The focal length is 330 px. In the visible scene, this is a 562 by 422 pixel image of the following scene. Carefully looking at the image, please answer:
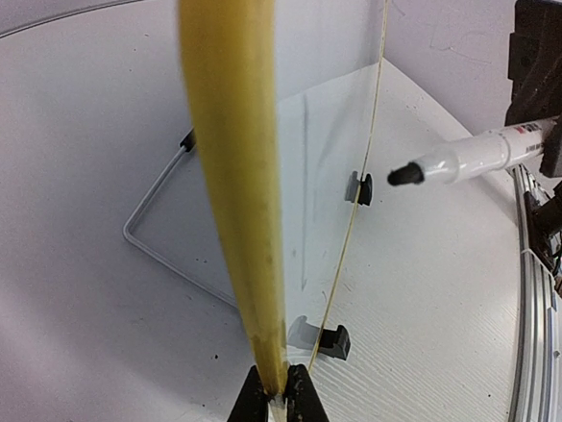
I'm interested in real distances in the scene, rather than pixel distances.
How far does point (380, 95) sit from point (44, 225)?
1.645 ft

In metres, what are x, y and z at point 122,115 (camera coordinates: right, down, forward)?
(-0.140, -0.084, 0.259)

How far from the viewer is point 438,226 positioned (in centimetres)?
36.2

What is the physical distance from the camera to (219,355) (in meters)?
0.188

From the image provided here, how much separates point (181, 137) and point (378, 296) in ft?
0.719

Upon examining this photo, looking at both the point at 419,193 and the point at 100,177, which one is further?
the point at 419,193

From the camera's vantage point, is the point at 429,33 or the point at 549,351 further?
the point at 429,33

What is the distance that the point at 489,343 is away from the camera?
0.292m

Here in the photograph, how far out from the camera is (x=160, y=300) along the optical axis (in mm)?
191

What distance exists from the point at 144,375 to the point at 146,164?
0.157 meters

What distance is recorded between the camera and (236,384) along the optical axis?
0.181 m

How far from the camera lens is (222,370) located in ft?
0.599

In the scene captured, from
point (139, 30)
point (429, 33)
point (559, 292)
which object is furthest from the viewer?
point (429, 33)

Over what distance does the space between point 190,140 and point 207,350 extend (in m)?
0.172

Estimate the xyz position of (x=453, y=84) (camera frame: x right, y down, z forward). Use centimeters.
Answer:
(38.3, -28.0, 61.8)

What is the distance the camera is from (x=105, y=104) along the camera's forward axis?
0.843 ft

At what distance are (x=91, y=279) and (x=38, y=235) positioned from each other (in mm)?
49

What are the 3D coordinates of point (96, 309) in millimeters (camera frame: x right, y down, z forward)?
(-111, 59, 170)

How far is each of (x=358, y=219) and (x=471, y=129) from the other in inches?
21.00

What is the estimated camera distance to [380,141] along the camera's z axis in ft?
1.353

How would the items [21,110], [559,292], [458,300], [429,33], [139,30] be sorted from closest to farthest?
[21,110] < [458,300] < [139,30] < [559,292] < [429,33]

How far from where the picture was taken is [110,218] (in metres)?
0.205

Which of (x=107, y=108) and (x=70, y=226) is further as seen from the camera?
(x=107, y=108)
